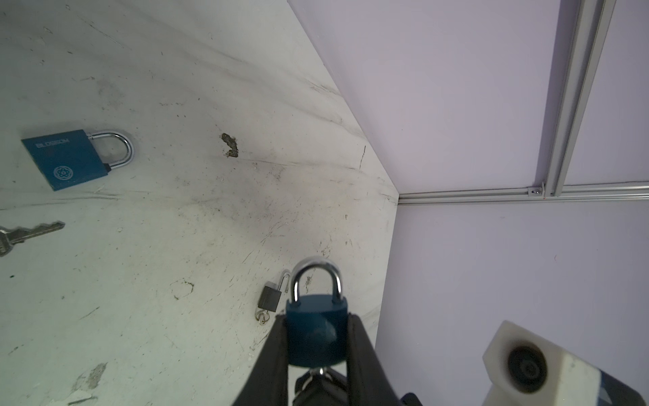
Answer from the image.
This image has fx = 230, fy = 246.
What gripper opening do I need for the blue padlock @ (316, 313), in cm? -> Around 2.4 cm across.
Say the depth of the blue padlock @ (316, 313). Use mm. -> Roughly 86 mm.
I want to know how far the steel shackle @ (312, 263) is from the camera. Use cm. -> It's roughly 8.9 cm from the lens.
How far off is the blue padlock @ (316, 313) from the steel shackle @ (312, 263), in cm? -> Roughly 1.7 cm.
